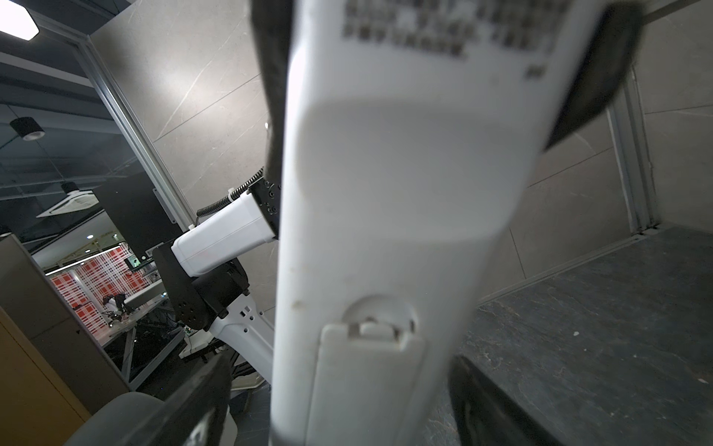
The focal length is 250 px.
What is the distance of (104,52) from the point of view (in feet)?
2.109

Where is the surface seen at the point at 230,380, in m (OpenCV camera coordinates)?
(-0.035, 0.046, 0.078)

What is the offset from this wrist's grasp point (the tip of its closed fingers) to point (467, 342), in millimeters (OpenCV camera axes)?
(269, 185, 432)

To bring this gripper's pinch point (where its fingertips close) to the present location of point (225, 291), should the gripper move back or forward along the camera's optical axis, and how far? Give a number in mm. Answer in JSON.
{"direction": "forward", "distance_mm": 279}

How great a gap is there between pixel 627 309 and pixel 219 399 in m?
0.649

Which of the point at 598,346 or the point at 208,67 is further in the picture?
the point at 208,67

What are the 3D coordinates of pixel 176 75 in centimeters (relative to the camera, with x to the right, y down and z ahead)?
(-41.8, -35.4, 63.6)

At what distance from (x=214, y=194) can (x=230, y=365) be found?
692mm

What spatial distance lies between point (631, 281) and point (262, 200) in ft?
2.224

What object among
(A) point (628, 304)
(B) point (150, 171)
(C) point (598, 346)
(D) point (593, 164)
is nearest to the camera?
(C) point (598, 346)

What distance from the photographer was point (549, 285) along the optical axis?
55.2 centimetres

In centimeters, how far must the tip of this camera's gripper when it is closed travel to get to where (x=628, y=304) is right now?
62.1

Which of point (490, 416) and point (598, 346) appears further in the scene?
point (598, 346)

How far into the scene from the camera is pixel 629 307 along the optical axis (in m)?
0.434

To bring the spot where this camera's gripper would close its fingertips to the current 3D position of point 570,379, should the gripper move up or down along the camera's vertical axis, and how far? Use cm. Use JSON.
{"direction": "down", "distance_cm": 17.4}

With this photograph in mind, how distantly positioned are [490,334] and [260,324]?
18.10 inches

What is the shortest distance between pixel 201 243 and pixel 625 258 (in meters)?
0.796

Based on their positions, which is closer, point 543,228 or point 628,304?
point 628,304

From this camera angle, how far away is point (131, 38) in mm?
628

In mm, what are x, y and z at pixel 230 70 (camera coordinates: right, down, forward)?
(-276, -356, 620)

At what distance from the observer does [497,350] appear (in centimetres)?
48.0

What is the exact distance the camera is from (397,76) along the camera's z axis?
38 mm

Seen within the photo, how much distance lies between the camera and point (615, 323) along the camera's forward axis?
422 millimetres

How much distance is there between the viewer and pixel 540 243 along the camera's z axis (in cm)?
64.4

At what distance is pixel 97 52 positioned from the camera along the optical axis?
645 mm

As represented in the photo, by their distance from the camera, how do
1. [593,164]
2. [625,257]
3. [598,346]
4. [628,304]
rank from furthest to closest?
1. [593,164]
2. [625,257]
3. [628,304]
4. [598,346]

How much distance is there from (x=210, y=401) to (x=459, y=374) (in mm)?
78
